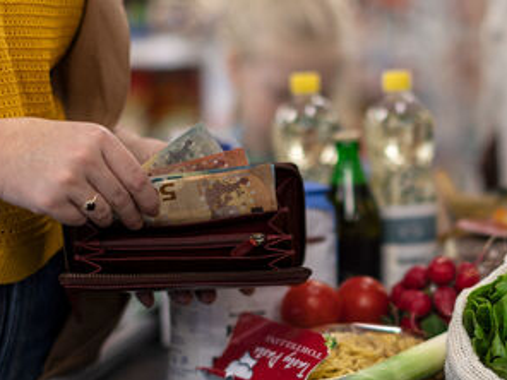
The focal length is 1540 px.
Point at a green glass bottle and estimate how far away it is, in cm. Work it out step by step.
Pixel: (355, 213)
Endpoints: (345, 130), (363, 274)
Size in the image = √((363 − 345)² + (274 − 130)²) = 145 px
Physical size ≈ 16.5 cm
Depth = focal length × physical size ÷ size in the image = 1540 × 16.5 ÷ 145 = 175.2 cm
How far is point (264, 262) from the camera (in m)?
1.32
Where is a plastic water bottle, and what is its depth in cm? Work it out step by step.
Pixel: (403, 175)
Endpoints: (394, 71), (403, 274)
Size in the image = √((403 − 394)² + (274 − 71)²) = 203 px
Physical size ≈ 23.3 cm
Depth = focal length × physical size ÷ size in the image = 1540 × 23.3 ÷ 203 = 176.8 cm
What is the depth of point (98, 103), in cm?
151.0
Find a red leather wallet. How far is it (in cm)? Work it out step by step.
Pixel: (196, 250)
Endpoints: (59, 276), (305, 233)
Size in the image = √((305 − 59)² + (276 − 233)²) = 250 px
Physical size ≈ 21.2 cm
Depth = focal length × physical size ÷ size in the image = 1540 × 21.2 ÷ 250 = 130.6 cm
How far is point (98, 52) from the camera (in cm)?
148.0
